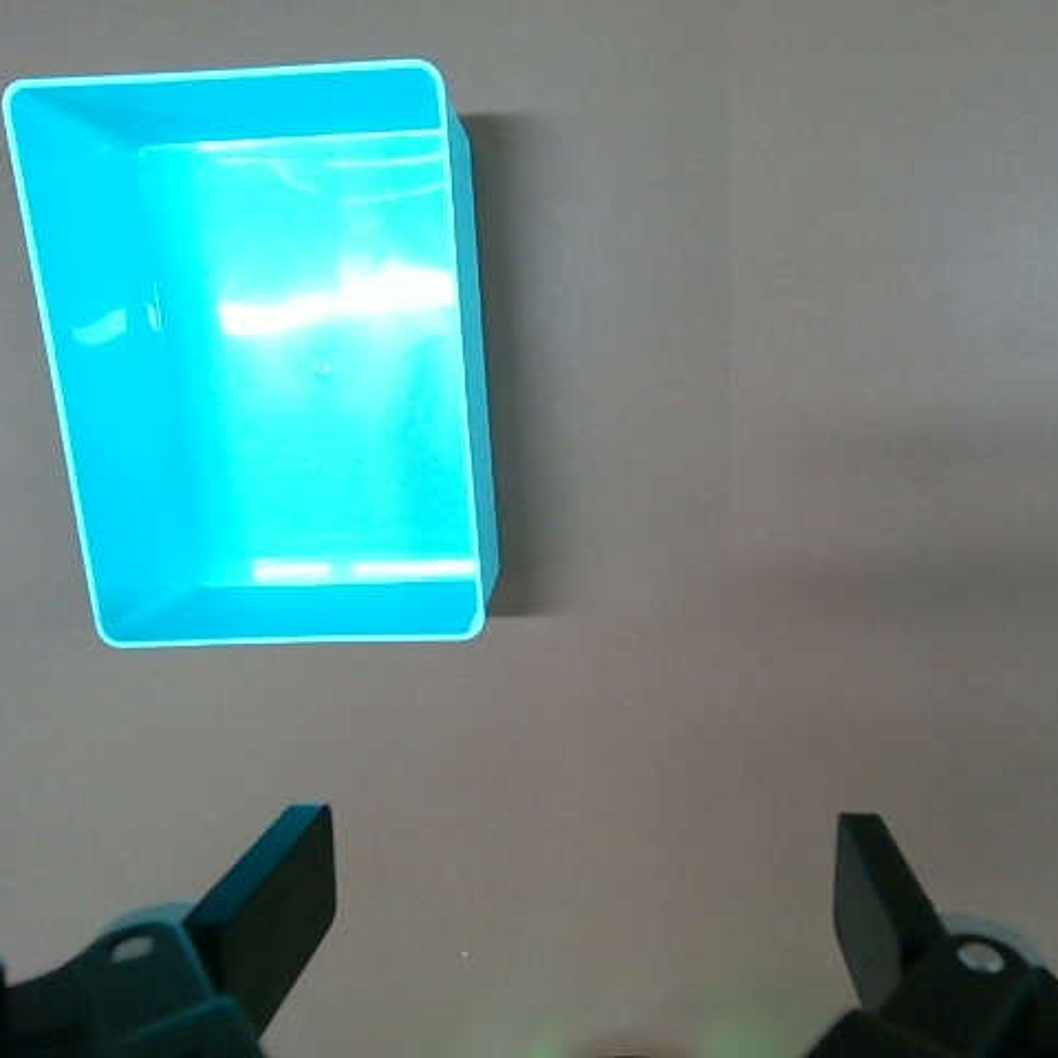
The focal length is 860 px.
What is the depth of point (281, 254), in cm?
56.4
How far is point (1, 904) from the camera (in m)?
0.68
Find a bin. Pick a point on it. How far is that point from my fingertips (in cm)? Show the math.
Where the fingertips would meet: pixel (586, 861), depth: about 16.4 cm
Bin: pixel (65, 397), depth: about 49.3 cm
Forward = object depth - fingertip depth = 49.3 - 16.4 = 32.9 cm
Right of the fingertips: about -32.4 cm
Down from the fingertips: about -14.4 cm
Straight-line distance = sqrt(forward^2 + right^2 + down^2) = sqrt(32.9^2 + (-32.4)^2 + (-14.4)^2) = 48.4 cm
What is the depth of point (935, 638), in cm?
60.9
